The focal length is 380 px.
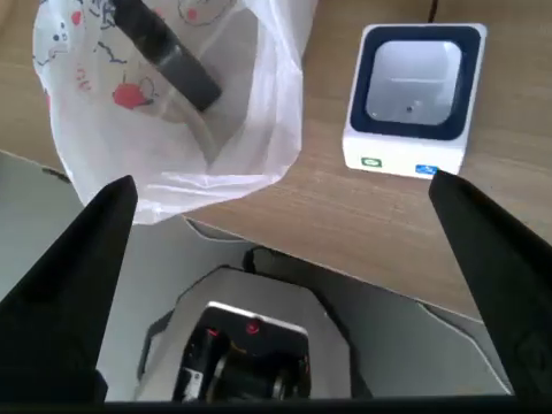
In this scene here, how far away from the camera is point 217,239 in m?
1.186

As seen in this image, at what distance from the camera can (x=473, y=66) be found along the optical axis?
11.41 inches

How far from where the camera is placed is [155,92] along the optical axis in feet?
1.469

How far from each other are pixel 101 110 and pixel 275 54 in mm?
177

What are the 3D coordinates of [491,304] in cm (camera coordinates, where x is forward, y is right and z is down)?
(9.5, 5.2, 2.4)

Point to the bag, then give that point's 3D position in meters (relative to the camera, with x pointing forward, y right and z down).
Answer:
(173, 138), at (0.406, -0.113, -0.075)

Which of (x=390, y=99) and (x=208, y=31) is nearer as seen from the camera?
(x=390, y=99)

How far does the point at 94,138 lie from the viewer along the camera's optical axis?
1.090 feet

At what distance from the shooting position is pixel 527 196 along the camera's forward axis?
0.318 meters

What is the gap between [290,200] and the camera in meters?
0.376

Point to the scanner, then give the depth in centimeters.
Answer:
(414, 98), 30.2 centimeters

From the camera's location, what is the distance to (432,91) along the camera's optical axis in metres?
0.298

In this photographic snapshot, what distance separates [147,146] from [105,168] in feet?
0.197

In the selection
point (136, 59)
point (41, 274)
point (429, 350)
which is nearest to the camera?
point (41, 274)

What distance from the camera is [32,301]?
0.237 feet

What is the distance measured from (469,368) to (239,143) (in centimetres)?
84.0

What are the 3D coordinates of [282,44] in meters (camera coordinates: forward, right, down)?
(0.333, 0.005, -0.144)

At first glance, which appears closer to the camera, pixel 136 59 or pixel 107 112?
pixel 107 112

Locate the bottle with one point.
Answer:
[168, 52]

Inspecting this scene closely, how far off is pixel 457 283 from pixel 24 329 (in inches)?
12.55
